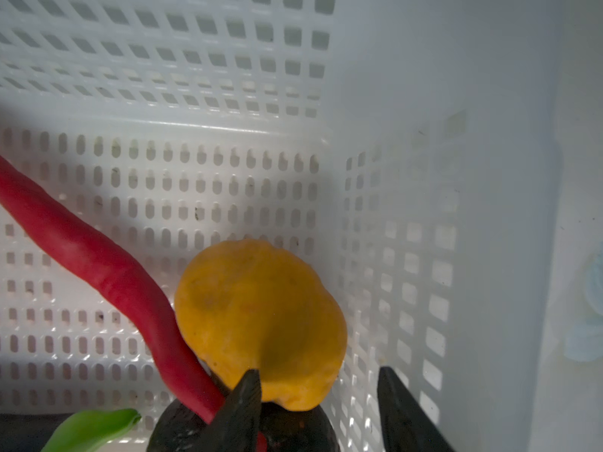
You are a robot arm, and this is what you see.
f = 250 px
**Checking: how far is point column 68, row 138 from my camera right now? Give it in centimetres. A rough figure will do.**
15 centimetres

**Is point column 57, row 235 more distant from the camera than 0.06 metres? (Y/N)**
Y

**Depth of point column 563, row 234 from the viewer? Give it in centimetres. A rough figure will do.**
17 centimetres

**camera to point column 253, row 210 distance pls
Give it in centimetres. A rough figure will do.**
16 centimetres

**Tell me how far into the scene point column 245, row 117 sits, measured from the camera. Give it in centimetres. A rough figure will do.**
16 centimetres

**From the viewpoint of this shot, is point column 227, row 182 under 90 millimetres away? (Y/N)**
N

